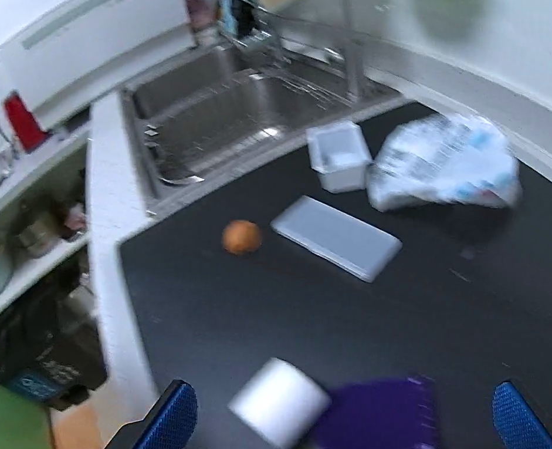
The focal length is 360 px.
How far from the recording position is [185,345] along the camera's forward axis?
29.1 cm

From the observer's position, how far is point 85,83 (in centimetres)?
94.0

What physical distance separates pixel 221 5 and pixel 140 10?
257 mm

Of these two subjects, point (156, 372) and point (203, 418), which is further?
point (156, 372)

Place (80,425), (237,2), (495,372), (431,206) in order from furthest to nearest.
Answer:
(80,425) → (237,2) → (431,206) → (495,372)

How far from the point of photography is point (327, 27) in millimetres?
685

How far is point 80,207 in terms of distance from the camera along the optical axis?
4.100 ft

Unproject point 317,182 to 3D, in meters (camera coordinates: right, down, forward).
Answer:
(0.044, -0.046, 0.396)

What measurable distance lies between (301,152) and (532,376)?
1.160ft

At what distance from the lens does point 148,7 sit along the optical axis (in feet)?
2.86

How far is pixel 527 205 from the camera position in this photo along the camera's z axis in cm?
30.0

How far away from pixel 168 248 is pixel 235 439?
22.2 cm

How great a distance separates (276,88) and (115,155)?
333mm

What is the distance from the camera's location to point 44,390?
1106mm

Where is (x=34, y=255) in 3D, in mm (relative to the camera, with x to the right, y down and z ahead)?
(-1009, 73, 1245)

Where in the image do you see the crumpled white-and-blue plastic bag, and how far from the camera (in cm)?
(445, 164), 31.7 cm

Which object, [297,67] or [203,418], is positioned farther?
[297,67]

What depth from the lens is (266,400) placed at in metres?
0.20
